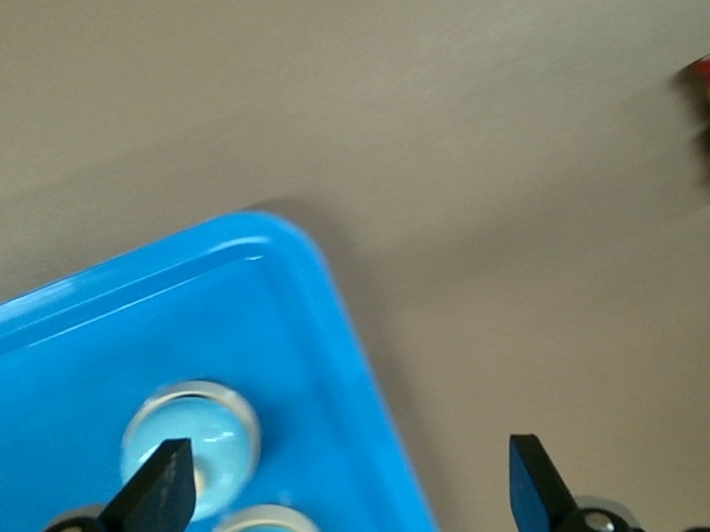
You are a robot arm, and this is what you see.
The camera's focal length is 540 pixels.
Measured from the camera, the farther of the surface at (441,361) and the surface at (360,361) is the surface at (441,361).
The distance from the camera to the surface at (502,21) is 27 cm.
In camera coordinates, the surface at (456,0) has a depth of 27 cm.
